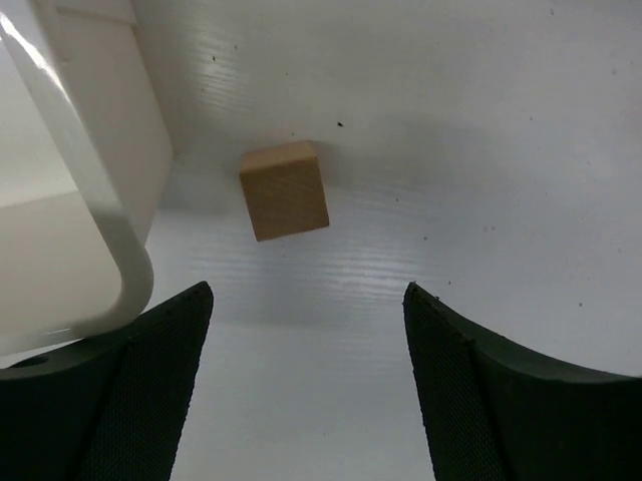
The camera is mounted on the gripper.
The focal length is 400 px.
Depth-wise, along the approach, the tan cube at [282, 184] lies in front of the fingers by 3.0 cm.
Measured left/right from the fingertips, the tan cube at [282, 184] sits 0.9 cm left.
